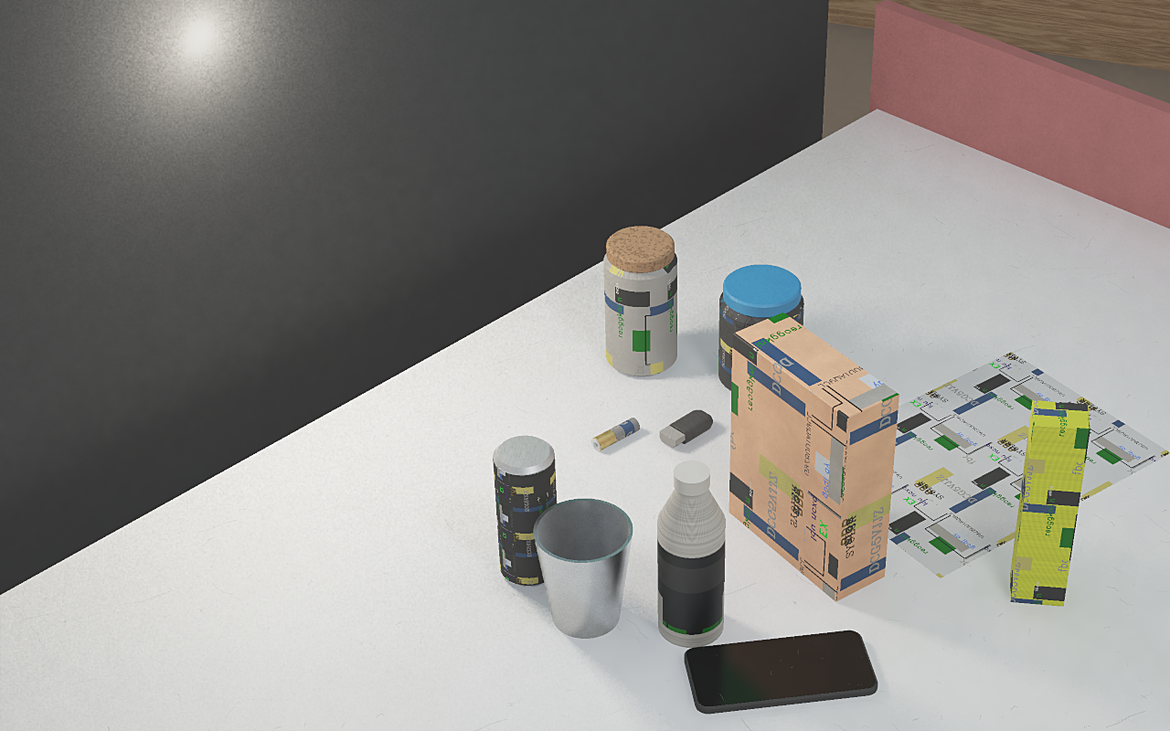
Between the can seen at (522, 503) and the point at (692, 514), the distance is 0.16 metres.
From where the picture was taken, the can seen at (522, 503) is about 1.71 metres away.
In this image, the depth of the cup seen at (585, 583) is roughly 1.66 metres.
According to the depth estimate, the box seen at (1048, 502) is 1.67 metres from the camera.
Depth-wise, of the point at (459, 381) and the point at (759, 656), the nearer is the point at (759, 656).
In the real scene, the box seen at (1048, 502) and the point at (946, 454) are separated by 0.25 metres, point to point.
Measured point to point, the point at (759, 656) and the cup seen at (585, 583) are 0.16 metres apart.
